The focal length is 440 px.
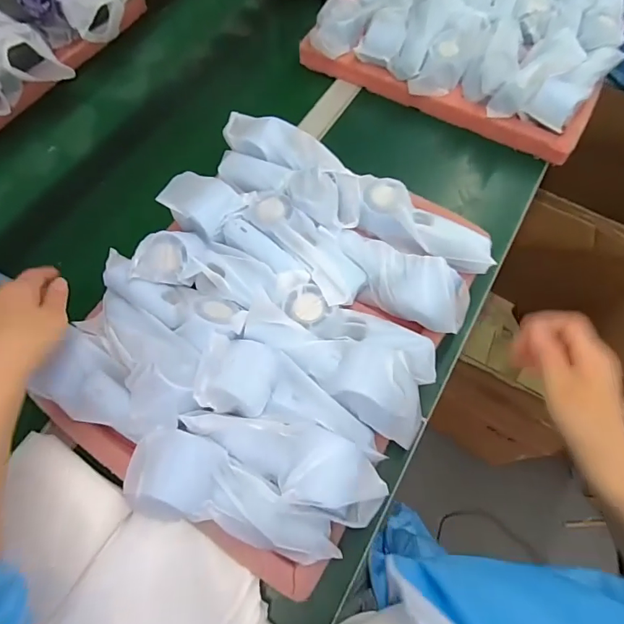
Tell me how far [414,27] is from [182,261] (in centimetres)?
48.2

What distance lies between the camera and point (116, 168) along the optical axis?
1.966ft

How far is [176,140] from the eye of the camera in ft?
2.11

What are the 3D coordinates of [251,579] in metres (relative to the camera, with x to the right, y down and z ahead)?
(-0.052, 0.227, 0.386)

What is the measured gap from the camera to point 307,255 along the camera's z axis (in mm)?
464

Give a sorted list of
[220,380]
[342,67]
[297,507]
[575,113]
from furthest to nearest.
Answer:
1. [342,67]
2. [575,113]
3. [220,380]
4. [297,507]

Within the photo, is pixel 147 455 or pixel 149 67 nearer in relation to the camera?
pixel 147 455

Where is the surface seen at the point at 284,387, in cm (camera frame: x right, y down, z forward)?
(-2.5, 6.9, 40.5)

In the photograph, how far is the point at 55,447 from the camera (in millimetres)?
420

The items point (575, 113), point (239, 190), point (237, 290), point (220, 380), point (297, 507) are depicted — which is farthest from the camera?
point (575, 113)

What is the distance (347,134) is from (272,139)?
0.754ft

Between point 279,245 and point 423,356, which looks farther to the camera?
point 279,245

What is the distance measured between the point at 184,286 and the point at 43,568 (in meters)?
0.27

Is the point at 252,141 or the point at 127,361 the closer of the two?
the point at 127,361

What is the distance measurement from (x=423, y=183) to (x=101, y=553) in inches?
25.27

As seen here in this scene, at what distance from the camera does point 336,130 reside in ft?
2.31

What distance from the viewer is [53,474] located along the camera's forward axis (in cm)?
40.8

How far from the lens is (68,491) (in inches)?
15.82

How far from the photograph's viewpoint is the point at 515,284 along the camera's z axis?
1.07 metres

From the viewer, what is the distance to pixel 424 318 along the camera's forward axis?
0.45 m

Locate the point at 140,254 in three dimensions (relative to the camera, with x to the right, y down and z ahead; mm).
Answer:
(-176, -60, 446)

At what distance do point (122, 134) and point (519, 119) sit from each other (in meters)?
0.56

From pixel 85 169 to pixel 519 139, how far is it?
60.0cm
